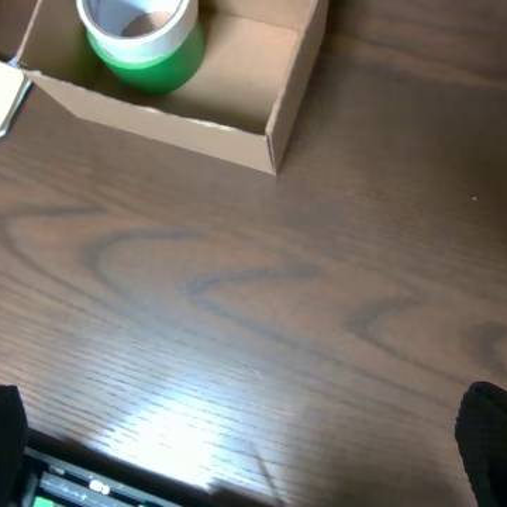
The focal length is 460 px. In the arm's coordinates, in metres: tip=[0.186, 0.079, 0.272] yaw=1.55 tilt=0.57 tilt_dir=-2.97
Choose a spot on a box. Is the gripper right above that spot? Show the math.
Box: at (280, 28)
Where the gripper would land: (281, 339)
Offset right in the image ≈ 0.000 m
Offset up in the image ≈ 0.269 m
Image right, in the arm's axes = (cos(yaw), sin(yaw)) = (cos(1.55), sin(1.55)) = (0.021, 1.000)
Image up, in the arm's axes = (-sin(yaw), cos(yaw)) = (-1.000, 0.021)
Move = offset right × image right + offset up × image up = 0.000 × (0.021, 1.000) + 0.269 × (-1.000, 0.021) = (-0.269, 0.006) m
New position = tip + move = (0.186, 0.079) + (-0.269, 0.006) = (-0.083, 0.085) m
Distance to move = √((-0.269)² + 0.006²) = 0.269 m
Lined up (within 0.02 m)? 0.269 ≥ 0.02, so no
